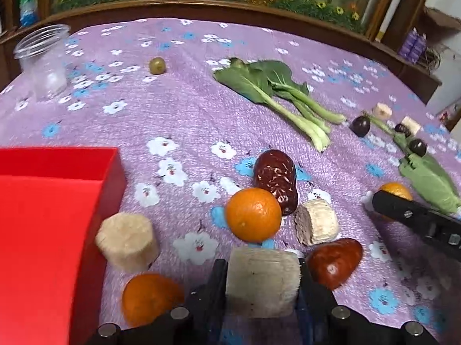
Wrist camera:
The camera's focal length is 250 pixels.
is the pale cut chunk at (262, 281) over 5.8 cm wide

no

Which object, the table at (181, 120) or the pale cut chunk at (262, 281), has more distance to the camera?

table

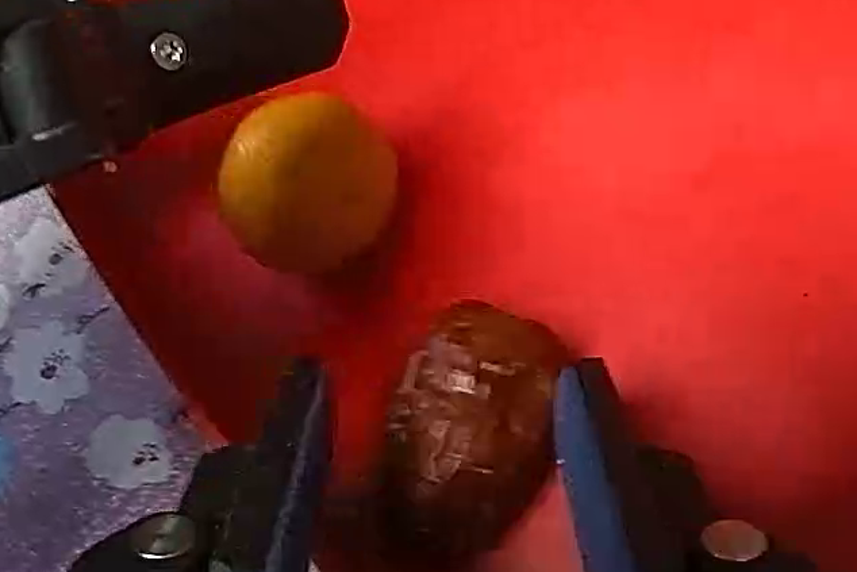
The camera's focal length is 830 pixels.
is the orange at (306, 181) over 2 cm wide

yes

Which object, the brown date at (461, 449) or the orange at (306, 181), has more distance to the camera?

orange

